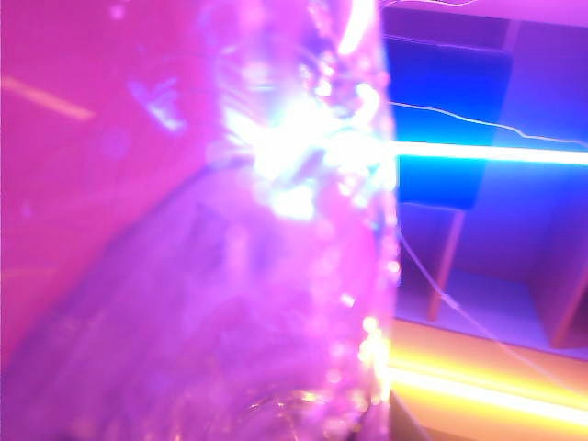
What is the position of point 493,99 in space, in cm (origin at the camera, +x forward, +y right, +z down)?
(113.4, 52.5, -32.3)

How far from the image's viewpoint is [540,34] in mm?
1360

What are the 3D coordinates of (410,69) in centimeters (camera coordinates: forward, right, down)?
(114.9, 30.4, -41.1)

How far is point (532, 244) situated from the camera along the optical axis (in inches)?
71.86

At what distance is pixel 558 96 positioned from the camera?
1.442 meters

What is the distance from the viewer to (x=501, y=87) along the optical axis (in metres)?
1.124

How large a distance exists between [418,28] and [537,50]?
411 mm

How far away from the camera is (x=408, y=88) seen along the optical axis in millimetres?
1162

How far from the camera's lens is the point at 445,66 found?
113.4 centimetres

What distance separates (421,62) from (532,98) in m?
0.581

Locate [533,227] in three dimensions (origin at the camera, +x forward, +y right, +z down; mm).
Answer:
(1787, 995, 35)

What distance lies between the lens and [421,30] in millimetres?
1358

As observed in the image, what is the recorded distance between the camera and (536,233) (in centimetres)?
179.8

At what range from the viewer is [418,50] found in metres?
1.135
